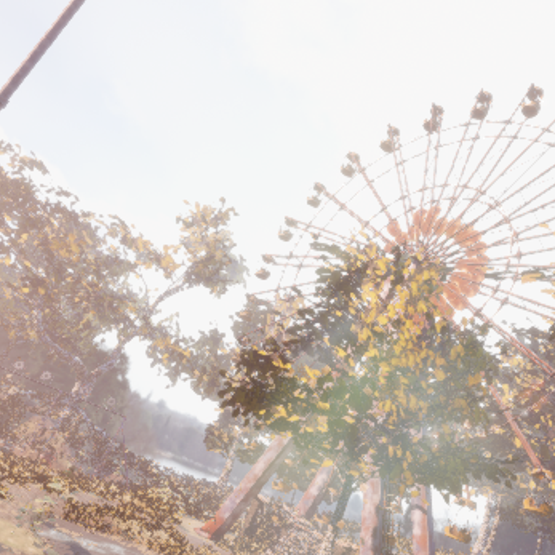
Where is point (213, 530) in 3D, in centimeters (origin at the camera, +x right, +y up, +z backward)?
(-468, -1959, -3942)

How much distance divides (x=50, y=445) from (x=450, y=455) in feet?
138

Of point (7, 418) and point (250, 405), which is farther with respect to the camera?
point (7, 418)

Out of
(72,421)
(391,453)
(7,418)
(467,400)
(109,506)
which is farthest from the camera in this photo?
(72,421)

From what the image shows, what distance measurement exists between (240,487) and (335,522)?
1804cm

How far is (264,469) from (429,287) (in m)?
21.2

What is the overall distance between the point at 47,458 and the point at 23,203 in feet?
79.1

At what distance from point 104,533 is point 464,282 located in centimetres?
3133

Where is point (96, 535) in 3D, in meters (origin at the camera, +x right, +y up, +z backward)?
(-9.67, -14.17, -28.64)

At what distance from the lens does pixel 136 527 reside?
32424mm

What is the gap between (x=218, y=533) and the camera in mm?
39653

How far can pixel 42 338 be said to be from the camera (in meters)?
59.1

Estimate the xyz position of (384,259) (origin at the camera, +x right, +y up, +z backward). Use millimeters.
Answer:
(5716, 854, -26189)

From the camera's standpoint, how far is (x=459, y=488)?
2302 cm

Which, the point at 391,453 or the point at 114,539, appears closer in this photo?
the point at 391,453

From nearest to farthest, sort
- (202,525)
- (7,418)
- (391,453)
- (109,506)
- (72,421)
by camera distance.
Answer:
1. (391,453)
2. (109,506)
3. (202,525)
4. (7,418)
5. (72,421)

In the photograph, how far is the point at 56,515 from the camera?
2916 cm

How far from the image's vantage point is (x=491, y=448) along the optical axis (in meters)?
58.2

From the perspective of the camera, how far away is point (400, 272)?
88.0 ft

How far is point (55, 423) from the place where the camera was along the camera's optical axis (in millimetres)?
55098

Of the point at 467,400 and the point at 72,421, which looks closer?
the point at 467,400

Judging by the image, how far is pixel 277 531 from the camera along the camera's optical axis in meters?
43.6

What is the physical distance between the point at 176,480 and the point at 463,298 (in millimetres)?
49223
